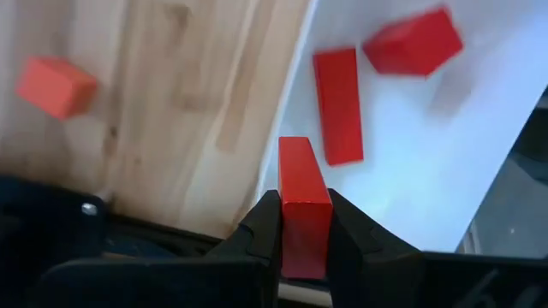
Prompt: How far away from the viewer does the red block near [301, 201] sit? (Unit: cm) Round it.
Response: About 8cm.

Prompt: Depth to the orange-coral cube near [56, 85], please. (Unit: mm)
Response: About 184mm.

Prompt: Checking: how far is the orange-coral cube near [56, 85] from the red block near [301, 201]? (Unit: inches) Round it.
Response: About 8in.

